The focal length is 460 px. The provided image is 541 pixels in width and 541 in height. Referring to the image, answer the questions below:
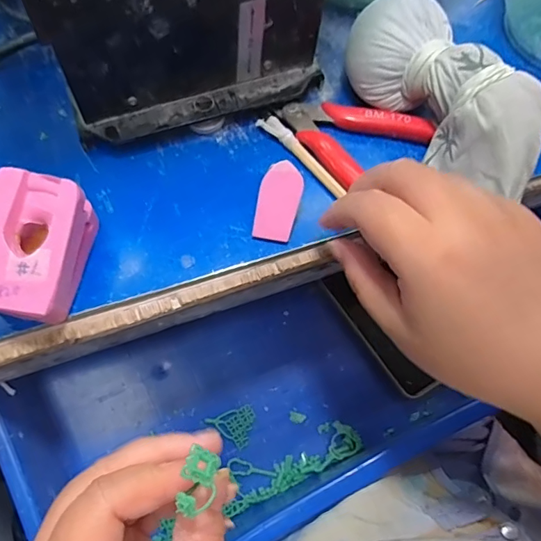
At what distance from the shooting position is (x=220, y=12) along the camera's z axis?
24.9 centimetres

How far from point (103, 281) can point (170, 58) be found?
0.13 meters

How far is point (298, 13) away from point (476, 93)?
0.343ft

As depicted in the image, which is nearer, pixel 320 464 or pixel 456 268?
pixel 456 268

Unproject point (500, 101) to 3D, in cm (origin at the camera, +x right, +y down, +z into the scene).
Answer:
(11.3, -8.4, 25.7)

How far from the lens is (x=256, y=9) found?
0.849 ft

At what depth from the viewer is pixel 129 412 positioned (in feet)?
1.19

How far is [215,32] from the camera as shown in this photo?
0.26m

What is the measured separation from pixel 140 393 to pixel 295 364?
0.13m

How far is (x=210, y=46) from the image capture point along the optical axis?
0.27 metres

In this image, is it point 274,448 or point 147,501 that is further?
point 274,448

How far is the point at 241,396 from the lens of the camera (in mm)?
375

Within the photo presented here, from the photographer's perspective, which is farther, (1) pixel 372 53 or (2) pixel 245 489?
(2) pixel 245 489

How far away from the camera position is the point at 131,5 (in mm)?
224

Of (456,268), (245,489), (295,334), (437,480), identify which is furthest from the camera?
(295,334)

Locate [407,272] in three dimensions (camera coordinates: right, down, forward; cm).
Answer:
(5.5, 0.2, 19.8)

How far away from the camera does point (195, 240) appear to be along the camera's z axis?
0.27 metres

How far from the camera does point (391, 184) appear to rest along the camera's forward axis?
22.1 centimetres

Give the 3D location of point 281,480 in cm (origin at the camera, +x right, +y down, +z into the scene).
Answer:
(0.8, 16.9, 36.0)

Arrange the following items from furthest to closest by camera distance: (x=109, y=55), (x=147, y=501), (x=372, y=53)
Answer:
(x=372, y=53), (x=109, y=55), (x=147, y=501)

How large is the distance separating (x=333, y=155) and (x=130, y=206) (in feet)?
0.41

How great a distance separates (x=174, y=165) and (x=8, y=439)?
20.9 cm

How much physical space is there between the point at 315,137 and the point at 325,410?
0.22m
